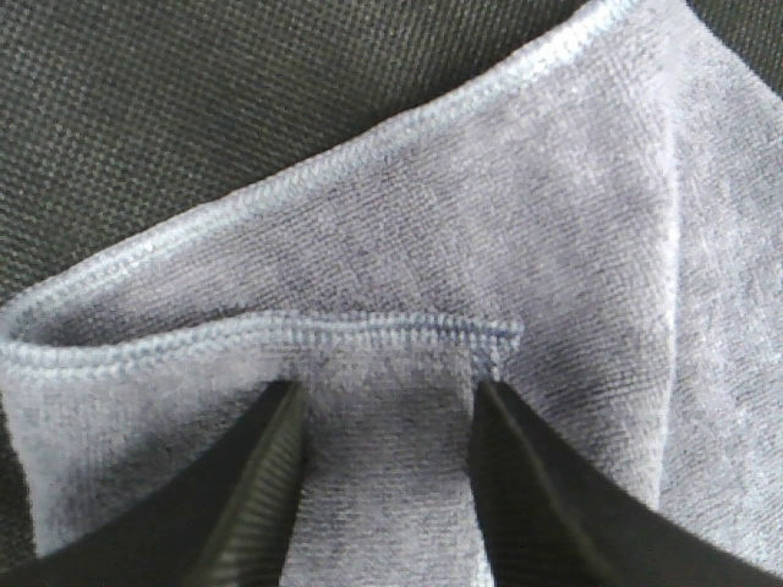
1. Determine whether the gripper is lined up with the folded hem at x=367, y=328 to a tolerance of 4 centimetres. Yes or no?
yes
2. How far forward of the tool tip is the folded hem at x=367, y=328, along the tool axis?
1.0 centimetres.
